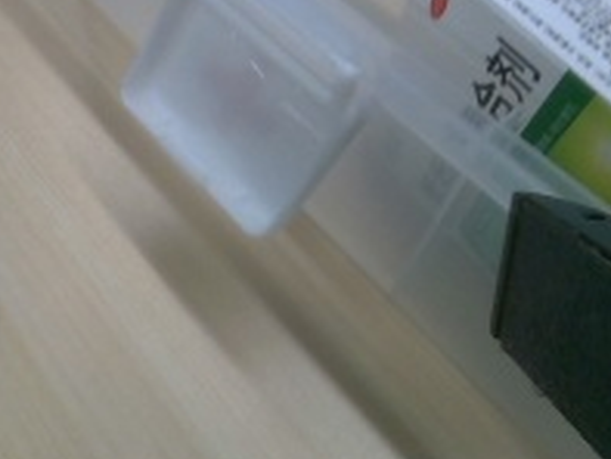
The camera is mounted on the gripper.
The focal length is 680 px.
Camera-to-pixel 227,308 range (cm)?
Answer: 23.1
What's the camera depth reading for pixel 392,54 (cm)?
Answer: 16.3
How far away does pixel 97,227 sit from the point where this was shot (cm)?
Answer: 23.7
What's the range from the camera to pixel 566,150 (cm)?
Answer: 18.3
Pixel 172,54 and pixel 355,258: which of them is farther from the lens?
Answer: pixel 355,258
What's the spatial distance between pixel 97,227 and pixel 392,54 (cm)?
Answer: 12.8
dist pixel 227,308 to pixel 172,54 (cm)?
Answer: 8.8
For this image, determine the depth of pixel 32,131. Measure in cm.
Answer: 25.2
